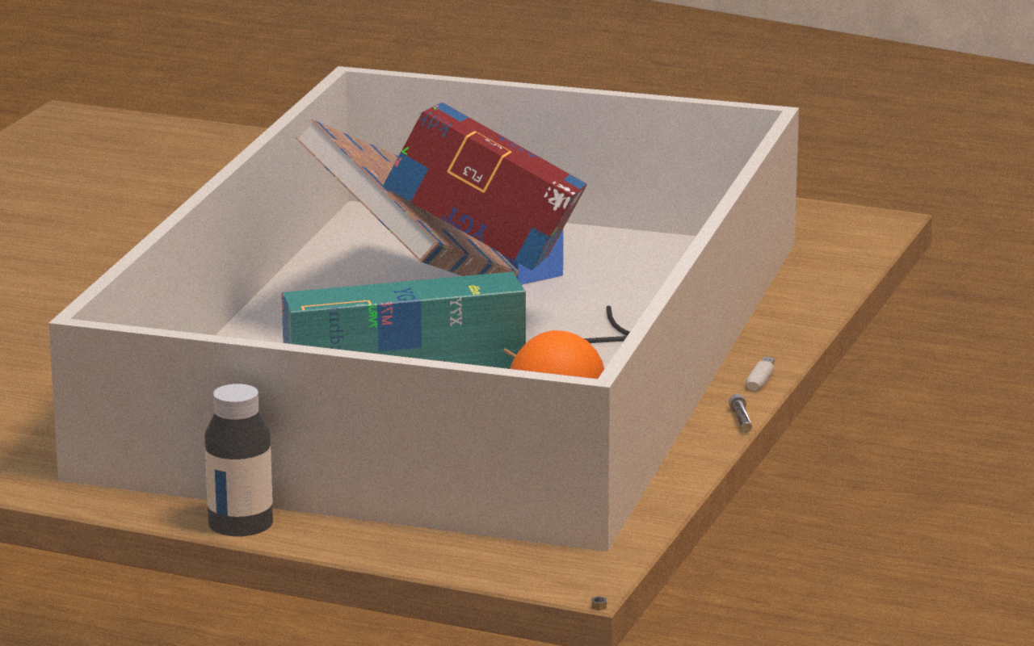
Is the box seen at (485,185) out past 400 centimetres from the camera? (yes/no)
no
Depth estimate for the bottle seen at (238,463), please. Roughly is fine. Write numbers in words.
two hundred nineteen centimetres
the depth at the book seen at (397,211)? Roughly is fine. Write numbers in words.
two hundred forty-four centimetres
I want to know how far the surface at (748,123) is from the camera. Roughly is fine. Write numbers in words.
two hundred sixty-eight centimetres
